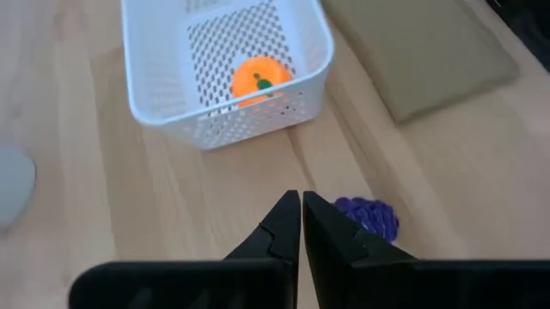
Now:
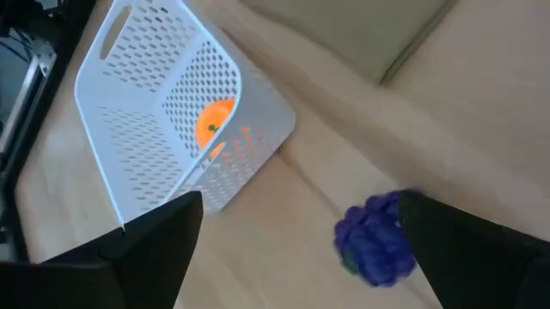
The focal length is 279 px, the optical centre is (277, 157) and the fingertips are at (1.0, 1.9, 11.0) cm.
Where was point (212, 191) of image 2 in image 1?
[214, 132]
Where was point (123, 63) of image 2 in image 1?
out of view
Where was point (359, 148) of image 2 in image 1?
[357, 158]
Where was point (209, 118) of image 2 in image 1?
[258, 66]
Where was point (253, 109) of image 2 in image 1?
[316, 83]
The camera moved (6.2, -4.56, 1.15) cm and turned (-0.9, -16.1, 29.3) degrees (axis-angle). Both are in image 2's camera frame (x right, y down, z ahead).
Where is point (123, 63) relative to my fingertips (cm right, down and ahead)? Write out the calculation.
Same point in image 1: out of view, so can't triangulate
Depth by eye ≈ 28.3 cm
Right of the camera ≈ -15.8 cm
Down from the camera ≈ -9.6 cm
Offset = (right, down, depth) − fingertips = (-15.8, -9.6, 28.3) − (1.0, 1.9, 11.0) = (-16.8, -11.5, 17.3) cm
Would the fingertips close on that exact spot? no
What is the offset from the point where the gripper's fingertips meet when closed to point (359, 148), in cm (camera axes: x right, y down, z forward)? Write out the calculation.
Same point in image 1: (357, 158)
Lens distortion: small
Without the rotation = (357, 158) rotated by (0.9, 16.1, -29.3) degrees = (436, 88)
Shift in x = 436 − 359 = 77 px
Pixels from centre = 436 − 277 = 159 px
Depth = (focal length × move right − pixels from centre × move ahead) ÷ shift = (279 × 6.2 − 159 × 1.15) ÷ 77 = (1729.8 − 182.85) ÷ 77 = 1546.95 ÷ 77 = 20.1 cm
Right of the camera = (x − centre x) × depth ÷ focal length = (359 − 277) × 20.1 ÷ 279 = 5.9 cm
Down from the camera = (y − centre y) × depth ÷ focal length = (148 − 157) × 20.1 ÷ 279 = -0.6 cm
Offset = (right, down, depth) − fingertips = (5.9, -0.6, 20.1) − (1.0, 1.9, 11.0) = (4.9, -2.5, 9.1) cm
Would the fingertips close on that exact spot? no
